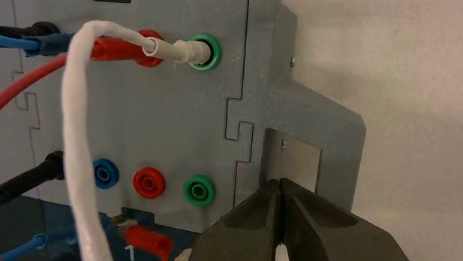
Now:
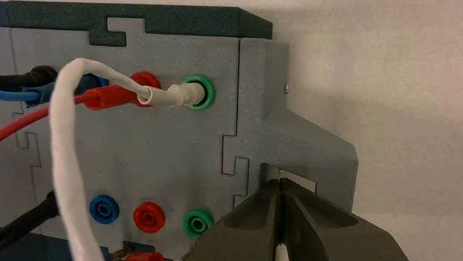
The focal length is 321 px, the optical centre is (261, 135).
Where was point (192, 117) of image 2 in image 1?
[196, 78]
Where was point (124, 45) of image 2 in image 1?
[128, 1]
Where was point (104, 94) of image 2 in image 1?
[108, 46]
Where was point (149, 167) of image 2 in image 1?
[151, 130]
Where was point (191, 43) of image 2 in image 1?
[198, 0]
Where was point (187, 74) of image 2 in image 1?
[193, 32]
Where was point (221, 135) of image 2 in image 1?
[226, 97]
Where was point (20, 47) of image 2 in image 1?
[21, 1]
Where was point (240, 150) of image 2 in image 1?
[245, 114]
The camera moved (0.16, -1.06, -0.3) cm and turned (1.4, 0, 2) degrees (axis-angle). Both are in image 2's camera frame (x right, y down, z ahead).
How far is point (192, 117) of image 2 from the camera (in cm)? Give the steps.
Match in image 1: (196, 78)
Lens distortion: small
Corrected for the turn = (196, 78) rotated by (-1.4, 0, -2) degrees = (194, 88)
Disparity in y = 88 - 117 = -29 px
Pixels from centre = 88 - 135 = -47 px
Depth = (focal length × move down - pixels from centre × move ahead) / disparity = (321 × (-1.06) - (-47) × (-0.3)) / (-29) = (-340.26 - 14.1) / (-29) = -354.36 / (-29) = 12.2 cm
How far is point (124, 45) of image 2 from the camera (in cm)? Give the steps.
Match in image 1: (128, 1)
Lens distortion: small
Corrected for the turn = (128, 1) rotated by (-1.4, 0, -2) degrees = (125, 15)
Disparity in y = 15 - 45 = -30 px
Pixels from centre = 15 - 135 = -120 px
Depth = (focal length × move down - pixels from centre × move ahead) / disparity = (321 × (-1.06) - (-120) × (-0.3)) / (-30) = (-340.26 - 36) / (-30) = -376.26 / (-30) = 12.5 cm
